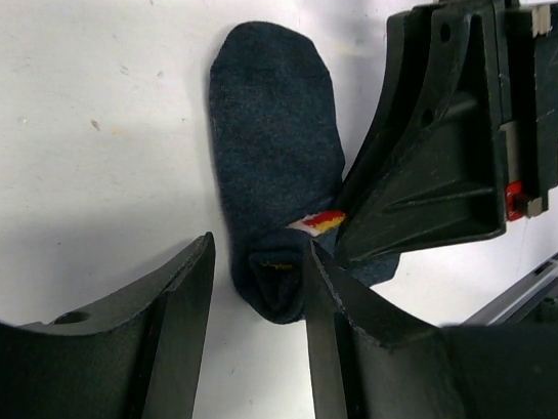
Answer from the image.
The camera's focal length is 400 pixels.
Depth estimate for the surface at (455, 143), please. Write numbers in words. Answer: Seventeen centimetres
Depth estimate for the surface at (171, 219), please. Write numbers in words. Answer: Sixteen centimetres
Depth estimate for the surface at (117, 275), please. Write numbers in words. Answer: Fifteen centimetres
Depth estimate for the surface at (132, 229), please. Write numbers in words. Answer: Fifteen centimetres
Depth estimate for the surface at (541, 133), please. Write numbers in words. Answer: Sixteen centimetres
